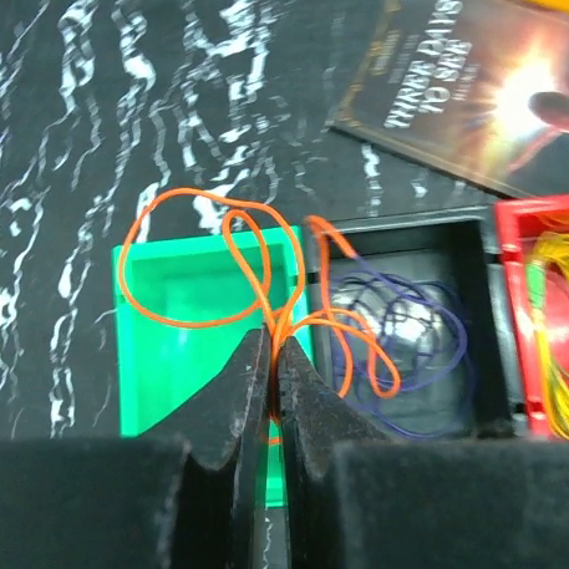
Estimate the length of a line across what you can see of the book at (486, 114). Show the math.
Physical size ≈ 14.4 cm
Edge pixels: (463, 177), (529, 4)
Size in the image = sqrt((529 - 463)^2 + (177 - 4)^2) = 185 px
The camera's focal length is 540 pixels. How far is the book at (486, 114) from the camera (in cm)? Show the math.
Depth = focal length * physical size / size in the image = 540 * 14.4 / 185 = 42.0 cm
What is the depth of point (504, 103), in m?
0.407
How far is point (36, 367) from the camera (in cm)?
42.2
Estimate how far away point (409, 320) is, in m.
0.399
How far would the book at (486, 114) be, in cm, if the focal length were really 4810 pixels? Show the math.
Depth = focal length * physical size / size in the image = 4810 * 14.4 / 185 = 374.4 cm
